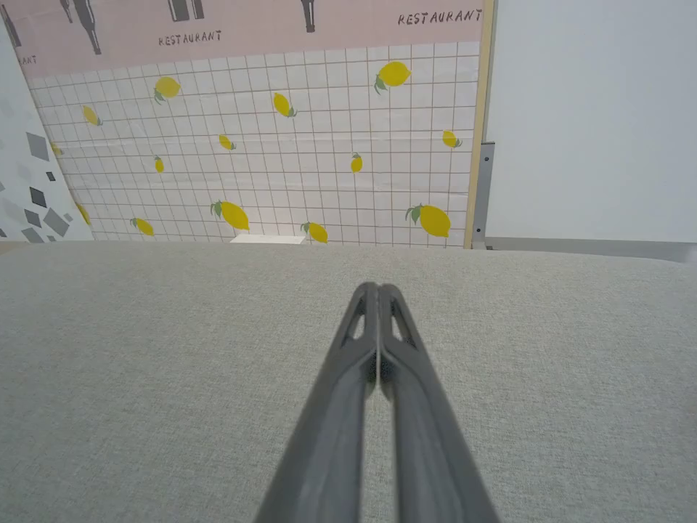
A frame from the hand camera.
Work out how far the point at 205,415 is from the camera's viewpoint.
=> 25.7 cm.
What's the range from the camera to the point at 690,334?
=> 29.0 cm.
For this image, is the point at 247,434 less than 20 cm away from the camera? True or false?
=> False.
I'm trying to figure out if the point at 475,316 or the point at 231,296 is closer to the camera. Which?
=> The point at 475,316.
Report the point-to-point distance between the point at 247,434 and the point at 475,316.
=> 21.5 cm.
